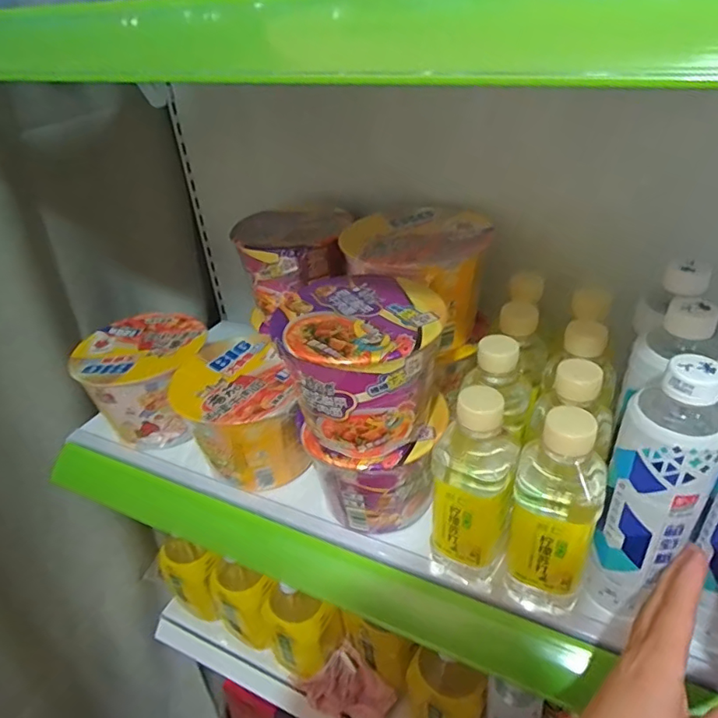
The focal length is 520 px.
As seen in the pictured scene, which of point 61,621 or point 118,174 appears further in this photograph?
point 61,621

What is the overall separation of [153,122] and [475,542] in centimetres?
61.8

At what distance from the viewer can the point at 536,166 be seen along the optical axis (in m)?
0.838

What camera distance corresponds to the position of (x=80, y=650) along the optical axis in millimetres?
799

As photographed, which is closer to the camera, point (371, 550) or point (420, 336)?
point (420, 336)

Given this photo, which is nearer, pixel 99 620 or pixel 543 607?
pixel 543 607

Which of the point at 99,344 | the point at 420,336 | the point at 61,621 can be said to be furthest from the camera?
the point at 61,621

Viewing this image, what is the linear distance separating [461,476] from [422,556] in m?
0.088

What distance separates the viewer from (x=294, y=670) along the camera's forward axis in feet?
2.455

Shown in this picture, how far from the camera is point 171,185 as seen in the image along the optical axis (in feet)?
2.348

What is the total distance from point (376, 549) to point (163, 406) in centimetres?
27.1

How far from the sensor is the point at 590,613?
1.329 feet

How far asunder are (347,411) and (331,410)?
0.013m

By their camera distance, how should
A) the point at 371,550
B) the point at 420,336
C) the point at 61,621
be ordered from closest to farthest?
the point at 420,336 < the point at 371,550 < the point at 61,621

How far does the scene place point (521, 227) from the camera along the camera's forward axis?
34.93 inches

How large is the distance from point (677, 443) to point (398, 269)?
248 mm

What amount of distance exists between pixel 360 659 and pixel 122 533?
1.340 feet

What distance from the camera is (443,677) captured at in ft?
1.987

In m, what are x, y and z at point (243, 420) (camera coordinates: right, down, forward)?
(-0.104, 0.055, 0.467)

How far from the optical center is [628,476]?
0.336 m

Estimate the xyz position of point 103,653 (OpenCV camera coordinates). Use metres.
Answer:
(-0.408, 0.470, 0.829)

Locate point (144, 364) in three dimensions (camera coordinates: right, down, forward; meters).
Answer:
(-0.231, 0.005, 0.560)

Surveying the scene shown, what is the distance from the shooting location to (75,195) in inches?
24.69
